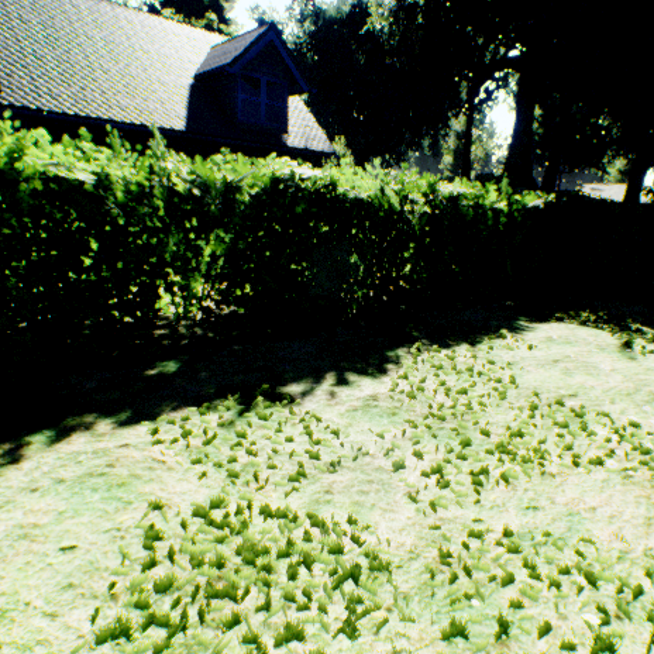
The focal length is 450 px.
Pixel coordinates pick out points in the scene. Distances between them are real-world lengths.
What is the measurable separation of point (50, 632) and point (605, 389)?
218 inches

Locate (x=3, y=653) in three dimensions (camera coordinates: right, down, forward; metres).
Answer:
(-1.39, 1.42, 1.94)

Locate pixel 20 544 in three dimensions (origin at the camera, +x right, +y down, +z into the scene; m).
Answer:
(-1.69, 1.22, 2.53)

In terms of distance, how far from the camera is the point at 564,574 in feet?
8.52

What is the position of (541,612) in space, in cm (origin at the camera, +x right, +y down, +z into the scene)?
(119, 158, 232)

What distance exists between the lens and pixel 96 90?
13816 mm

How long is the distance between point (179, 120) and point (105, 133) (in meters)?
2.30

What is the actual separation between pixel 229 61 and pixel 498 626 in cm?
1667

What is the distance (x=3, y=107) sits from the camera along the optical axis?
11.7 metres

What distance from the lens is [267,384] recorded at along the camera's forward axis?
4.96 m

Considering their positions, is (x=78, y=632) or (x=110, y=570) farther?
(x=110, y=570)

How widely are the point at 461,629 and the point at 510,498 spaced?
143 cm

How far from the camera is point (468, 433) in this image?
427 cm

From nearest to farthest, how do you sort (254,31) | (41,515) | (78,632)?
(78,632) < (41,515) < (254,31)

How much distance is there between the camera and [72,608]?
217cm

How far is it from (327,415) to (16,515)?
2.53 m

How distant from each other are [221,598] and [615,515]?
2731 millimetres

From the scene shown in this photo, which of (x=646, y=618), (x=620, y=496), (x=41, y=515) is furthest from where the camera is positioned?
(x=620, y=496)

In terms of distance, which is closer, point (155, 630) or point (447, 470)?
point (155, 630)

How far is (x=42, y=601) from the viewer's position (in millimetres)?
2195

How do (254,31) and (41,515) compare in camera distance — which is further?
(254,31)

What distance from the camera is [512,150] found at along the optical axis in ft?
131

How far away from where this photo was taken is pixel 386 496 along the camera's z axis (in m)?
3.36
